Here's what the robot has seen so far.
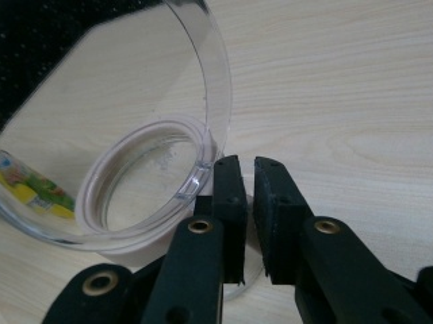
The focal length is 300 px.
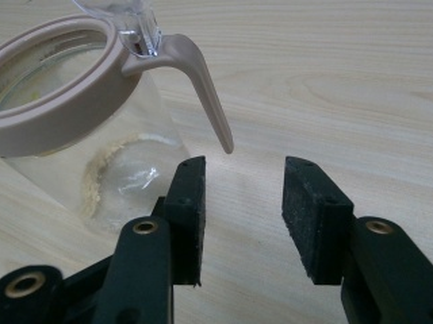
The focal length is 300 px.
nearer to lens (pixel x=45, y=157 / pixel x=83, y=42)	Pixel x=45, y=157
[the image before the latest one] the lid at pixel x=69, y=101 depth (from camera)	47.7cm
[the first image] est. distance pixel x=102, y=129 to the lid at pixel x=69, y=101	14.2cm
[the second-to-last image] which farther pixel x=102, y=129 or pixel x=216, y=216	Pixel x=102, y=129
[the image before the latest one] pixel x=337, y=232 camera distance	6.8cm
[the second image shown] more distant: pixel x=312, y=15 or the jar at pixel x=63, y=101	Pixel x=312, y=15
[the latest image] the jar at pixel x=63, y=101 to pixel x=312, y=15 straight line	24.6cm
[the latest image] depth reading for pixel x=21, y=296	5.3cm
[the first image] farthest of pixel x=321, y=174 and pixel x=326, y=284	Pixel x=321, y=174
